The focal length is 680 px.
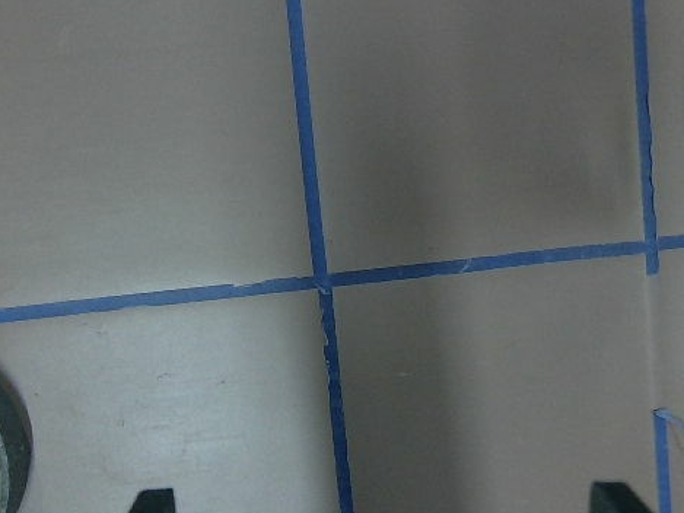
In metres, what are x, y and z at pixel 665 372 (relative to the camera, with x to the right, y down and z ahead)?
(0.241, 0.086, 0.509)

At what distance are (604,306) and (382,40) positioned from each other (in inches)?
9.88

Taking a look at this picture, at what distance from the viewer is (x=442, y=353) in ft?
1.615

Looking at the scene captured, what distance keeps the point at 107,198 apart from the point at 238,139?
0.099 m

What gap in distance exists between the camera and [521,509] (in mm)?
506

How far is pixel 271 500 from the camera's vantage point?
0.489 m

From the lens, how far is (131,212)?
46.5 centimetres

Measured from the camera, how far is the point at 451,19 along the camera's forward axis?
1.559ft

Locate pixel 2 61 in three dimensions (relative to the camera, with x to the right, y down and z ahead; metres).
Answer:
(-0.229, -0.131, 0.450)

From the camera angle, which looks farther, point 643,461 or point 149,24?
point 643,461

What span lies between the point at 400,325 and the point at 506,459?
0.129 metres

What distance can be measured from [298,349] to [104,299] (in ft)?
0.459

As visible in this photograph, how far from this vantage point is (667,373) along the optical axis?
509 mm

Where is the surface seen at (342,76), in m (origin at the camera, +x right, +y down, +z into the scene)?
(0.000, -0.125, 0.471)

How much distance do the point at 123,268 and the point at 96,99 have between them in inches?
4.60

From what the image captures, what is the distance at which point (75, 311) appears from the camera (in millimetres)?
467

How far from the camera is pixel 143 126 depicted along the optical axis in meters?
0.462

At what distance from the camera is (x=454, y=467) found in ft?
1.639

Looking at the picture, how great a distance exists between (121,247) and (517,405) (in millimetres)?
306

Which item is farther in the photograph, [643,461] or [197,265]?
[643,461]
